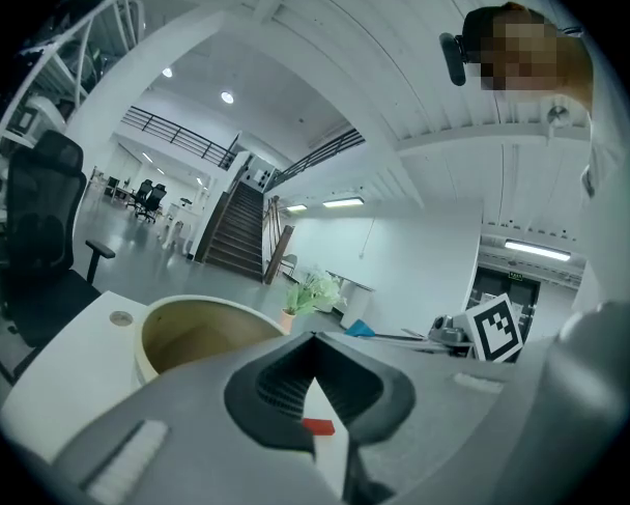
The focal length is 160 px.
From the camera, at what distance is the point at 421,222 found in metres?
2.352

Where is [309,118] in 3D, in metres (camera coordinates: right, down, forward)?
(-0.154, -4.189, 4.028)

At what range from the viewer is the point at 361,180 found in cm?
275.4

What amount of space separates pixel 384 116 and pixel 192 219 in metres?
3.148

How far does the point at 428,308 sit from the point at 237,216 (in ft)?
14.367

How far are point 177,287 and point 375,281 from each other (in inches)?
111.73

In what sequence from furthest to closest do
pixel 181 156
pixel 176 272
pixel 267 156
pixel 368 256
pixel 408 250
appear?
1. pixel 267 156
2. pixel 181 156
3. pixel 368 256
4. pixel 408 250
5. pixel 176 272

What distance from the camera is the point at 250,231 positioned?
3.658 meters

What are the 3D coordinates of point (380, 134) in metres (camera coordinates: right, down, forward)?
(0.735, -1.313, 1.430)

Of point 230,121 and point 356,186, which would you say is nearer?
point 356,186

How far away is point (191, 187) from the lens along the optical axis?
402.6cm

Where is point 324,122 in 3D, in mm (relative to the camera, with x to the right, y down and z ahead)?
(320, -3958, 3984)

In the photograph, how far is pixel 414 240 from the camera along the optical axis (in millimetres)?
2342

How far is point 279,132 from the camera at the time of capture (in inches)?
186.82

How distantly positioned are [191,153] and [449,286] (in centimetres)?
704.7

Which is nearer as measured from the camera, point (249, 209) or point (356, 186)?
point (356, 186)

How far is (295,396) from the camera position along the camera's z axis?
0.075m

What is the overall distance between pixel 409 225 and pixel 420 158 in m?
1.146

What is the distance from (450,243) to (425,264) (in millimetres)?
504

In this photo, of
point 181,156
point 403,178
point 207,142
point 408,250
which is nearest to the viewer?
point 403,178

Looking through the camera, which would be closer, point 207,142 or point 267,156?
point 207,142

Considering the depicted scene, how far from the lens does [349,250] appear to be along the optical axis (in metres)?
3.218

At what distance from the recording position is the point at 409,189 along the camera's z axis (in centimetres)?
210.5
